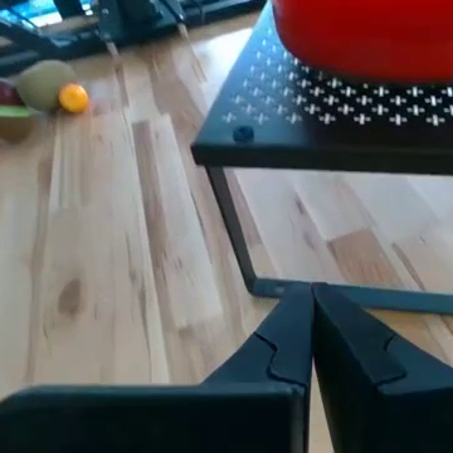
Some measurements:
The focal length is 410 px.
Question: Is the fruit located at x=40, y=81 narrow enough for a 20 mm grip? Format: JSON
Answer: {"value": false}

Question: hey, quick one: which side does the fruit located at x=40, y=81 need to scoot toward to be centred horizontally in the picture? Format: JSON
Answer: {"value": "right"}

